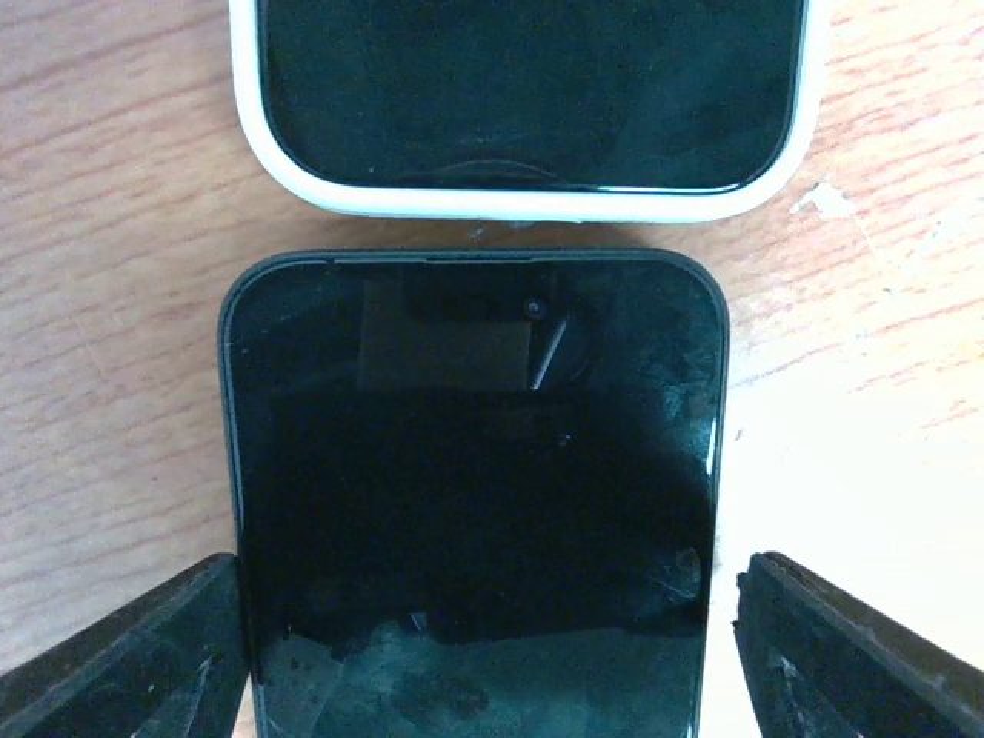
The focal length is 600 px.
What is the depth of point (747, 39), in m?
0.08
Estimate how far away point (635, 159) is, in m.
0.08
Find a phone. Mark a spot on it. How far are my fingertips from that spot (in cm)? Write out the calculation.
Where the fingertips would meet: pixel (495, 591), depth ≈ 9.5 cm
Phone: pixel (477, 437), depth ≈ 8.3 cm
Ahead = object depth - fingertip depth = 8.3 - 9.5 = -1.2 cm
Right of the fingertips ≈ -0.3 cm
Down from the fingertips ≈ -2.6 cm
Total distance = sqrt(ahead^2 + right^2 + down^2) = sqrt((-1.2)^2 + (-0.3)^2 + (-2.6)^2) = 2.9 cm
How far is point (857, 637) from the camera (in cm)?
6.4
